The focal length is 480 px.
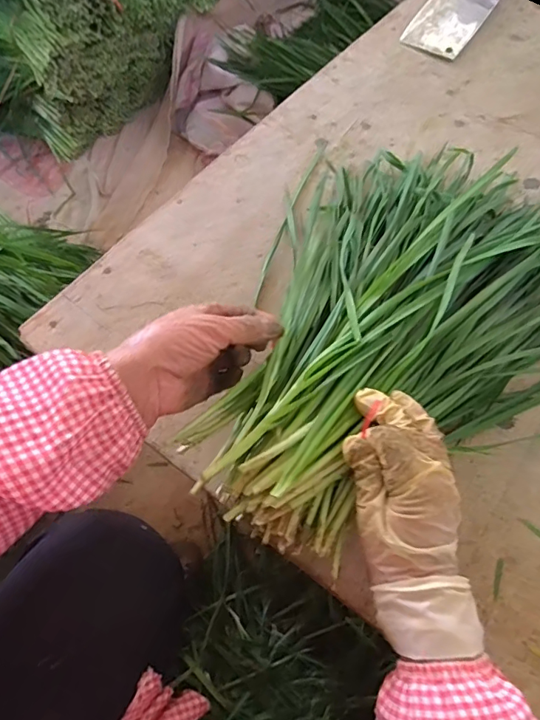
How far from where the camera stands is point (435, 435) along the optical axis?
34.2cm

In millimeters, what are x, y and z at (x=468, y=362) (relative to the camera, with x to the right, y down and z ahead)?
(164, 3, 405)

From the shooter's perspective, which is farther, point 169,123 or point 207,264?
point 169,123

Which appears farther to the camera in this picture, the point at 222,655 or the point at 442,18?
the point at 442,18

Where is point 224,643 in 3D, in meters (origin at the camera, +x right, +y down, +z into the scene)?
(-0.063, 0.393, 0.646)

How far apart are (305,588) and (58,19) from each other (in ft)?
3.416

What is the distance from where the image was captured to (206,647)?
0.649m

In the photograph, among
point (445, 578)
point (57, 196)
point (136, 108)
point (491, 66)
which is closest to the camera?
point (445, 578)

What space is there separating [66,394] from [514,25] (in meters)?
0.826

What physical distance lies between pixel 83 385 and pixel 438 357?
0.279m

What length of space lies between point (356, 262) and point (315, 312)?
5.8 centimetres

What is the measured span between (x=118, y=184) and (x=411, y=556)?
3.281 ft

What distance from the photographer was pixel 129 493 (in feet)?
2.505

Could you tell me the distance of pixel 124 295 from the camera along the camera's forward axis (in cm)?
48.9

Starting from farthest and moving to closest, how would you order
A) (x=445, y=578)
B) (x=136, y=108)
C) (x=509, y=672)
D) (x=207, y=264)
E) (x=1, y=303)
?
(x=136, y=108)
(x=1, y=303)
(x=207, y=264)
(x=509, y=672)
(x=445, y=578)

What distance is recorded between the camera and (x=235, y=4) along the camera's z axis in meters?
1.123

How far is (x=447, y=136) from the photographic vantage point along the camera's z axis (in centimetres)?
63.2

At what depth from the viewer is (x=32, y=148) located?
1.084 meters

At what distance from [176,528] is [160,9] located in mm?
1021

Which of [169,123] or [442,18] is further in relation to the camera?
[169,123]

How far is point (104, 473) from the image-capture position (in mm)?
297

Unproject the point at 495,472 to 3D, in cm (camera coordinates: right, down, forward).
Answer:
(20.0, 10.1, 43.3)

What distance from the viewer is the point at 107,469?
29.8 cm
